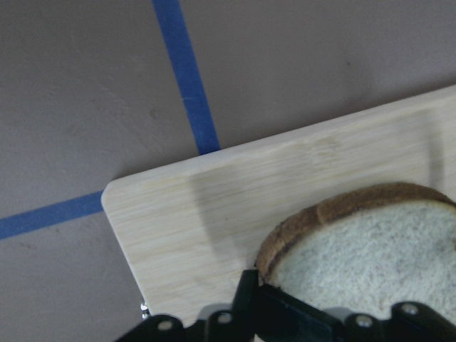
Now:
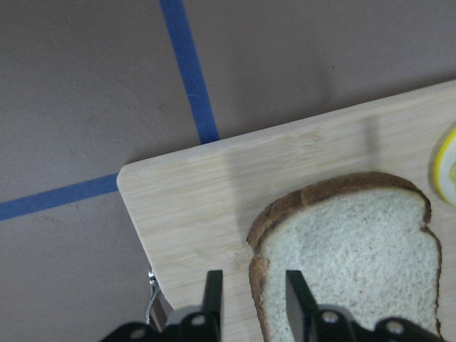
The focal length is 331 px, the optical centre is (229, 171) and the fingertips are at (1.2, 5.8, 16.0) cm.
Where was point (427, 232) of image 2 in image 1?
out of view
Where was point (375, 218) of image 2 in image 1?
[404, 236]
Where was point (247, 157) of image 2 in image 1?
[254, 169]
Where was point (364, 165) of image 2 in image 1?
[389, 175]
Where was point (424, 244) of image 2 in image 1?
out of view
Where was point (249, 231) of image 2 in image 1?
[258, 254]
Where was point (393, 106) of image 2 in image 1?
[419, 107]
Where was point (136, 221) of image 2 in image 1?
[125, 246]
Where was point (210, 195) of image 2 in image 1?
[211, 214]
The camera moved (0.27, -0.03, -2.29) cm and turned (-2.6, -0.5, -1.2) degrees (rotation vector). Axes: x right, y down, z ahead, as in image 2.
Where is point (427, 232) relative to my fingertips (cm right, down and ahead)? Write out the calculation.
Same point in image 1: out of view, so can't triangulate
Depth by eye ≈ 17.1 cm
Right of the camera = (x - centre x) * depth / focal length = (427 - 229) * 17.1 / 331 = 10.2 cm
Down from the camera = (y - centre y) * depth / focal length = (232 - 171) * 17.1 / 331 = 3.2 cm
Offset = (right, down, depth) - fingertips = (10.2, 3.2, 17.1) - (1.2, 5.8, 16.0) = (9.0, -2.6, 1.1) cm
Between the fingers? no
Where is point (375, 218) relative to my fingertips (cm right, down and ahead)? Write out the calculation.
Same point in image 1: (404, 236)
Lens distortion: small
Without the rotation = (404, 236) rotated by (2.6, 0.5, 1.2) degrees = (405, 224)
Disparity in x = 405 - 375 = 30 px
Pixels from centre = 405 - 229 = 176 px
Depth = (focal length * move right - pixels from centre * move ahead) / disparity = (331 * 0.27 - 176 * (-2.29)) / 30 = (89.37 - (-403.04)) / 30 = 492.41 / 30 = 16.4 cm
Right of the camera = (x - centre x) * depth / focal length = (375 - 229) * 16.4 / 331 = 7.2 cm
Down from the camera = (y - centre y) * depth / focal length = (218 - 171) * 16.4 / 331 = 2.3 cm
Offset = (right, down, depth) - fingertips = (7.2, 2.3, 16.4) - (1.2, 5.8, 16.0) = (6.0, -3.5, 0.4) cm
Between the fingers? no
